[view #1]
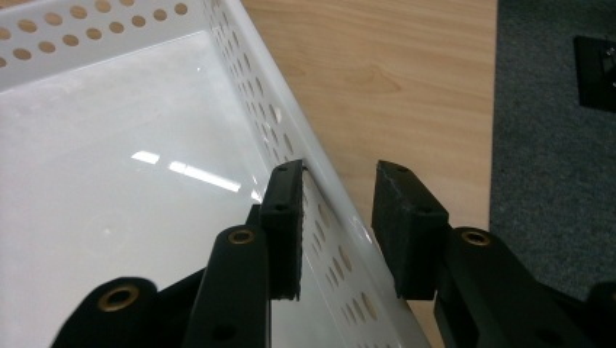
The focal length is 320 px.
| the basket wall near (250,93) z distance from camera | 18.1 cm |
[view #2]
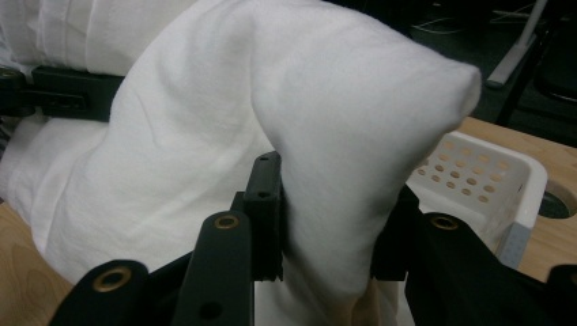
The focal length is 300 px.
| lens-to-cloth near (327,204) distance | 7.1 cm |
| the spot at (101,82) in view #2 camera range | 14.4 cm |
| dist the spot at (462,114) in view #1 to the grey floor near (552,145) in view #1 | 92.2 cm |
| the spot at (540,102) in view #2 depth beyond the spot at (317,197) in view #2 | 111.4 cm |
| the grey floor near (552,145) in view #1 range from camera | 90.2 cm |
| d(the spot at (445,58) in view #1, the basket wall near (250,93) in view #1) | 14.7 cm |
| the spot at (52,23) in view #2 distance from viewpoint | 12.9 cm |
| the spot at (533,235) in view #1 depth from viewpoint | 78.9 cm |
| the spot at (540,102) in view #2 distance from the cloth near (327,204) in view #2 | 152.8 cm |
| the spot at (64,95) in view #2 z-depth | 14.2 cm |
